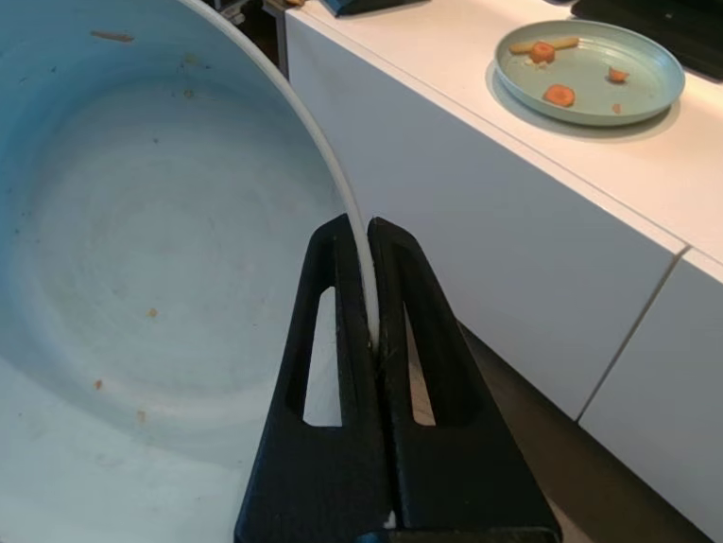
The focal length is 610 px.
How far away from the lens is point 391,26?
778 millimetres

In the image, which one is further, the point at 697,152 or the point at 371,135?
the point at 371,135

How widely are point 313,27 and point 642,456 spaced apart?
642mm

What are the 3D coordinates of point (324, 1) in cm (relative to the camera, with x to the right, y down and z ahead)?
(-5.2, -37.0, 82.4)

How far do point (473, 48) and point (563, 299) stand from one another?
1.052 ft

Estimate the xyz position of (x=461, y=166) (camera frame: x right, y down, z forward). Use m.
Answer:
(0.109, -0.117, 0.685)

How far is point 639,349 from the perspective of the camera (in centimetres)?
61.8

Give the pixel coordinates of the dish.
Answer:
[66,264]

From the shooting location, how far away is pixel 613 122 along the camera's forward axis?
62.7 cm

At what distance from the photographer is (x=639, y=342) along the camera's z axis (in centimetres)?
61.3

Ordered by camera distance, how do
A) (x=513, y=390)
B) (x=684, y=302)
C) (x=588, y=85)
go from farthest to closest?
(x=513, y=390)
(x=588, y=85)
(x=684, y=302)

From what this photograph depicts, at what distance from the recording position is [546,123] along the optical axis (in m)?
0.651

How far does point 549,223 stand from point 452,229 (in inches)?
6.12

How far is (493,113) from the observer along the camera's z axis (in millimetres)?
662

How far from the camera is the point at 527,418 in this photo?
0.889 metres

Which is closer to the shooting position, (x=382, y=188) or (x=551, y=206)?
(x=551, y=206)

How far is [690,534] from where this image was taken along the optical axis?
804 mm

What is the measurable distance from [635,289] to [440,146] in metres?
0.255
